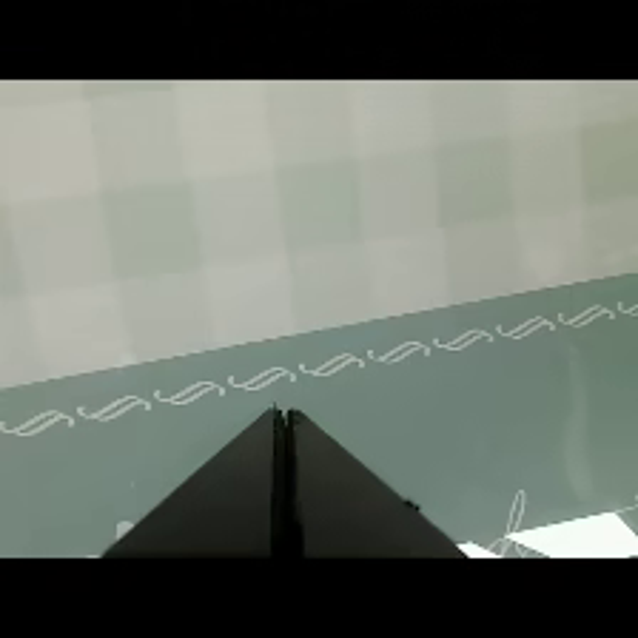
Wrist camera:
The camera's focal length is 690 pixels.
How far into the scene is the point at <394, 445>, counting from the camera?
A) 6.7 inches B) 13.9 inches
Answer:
B)
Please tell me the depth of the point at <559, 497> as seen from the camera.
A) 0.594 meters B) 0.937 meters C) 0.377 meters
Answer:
C)
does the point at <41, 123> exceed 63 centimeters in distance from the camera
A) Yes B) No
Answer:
B)
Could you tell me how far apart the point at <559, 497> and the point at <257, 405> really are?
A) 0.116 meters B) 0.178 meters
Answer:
B)
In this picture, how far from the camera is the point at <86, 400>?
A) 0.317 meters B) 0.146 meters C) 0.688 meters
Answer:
A)
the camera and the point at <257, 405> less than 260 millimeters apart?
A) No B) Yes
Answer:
A)
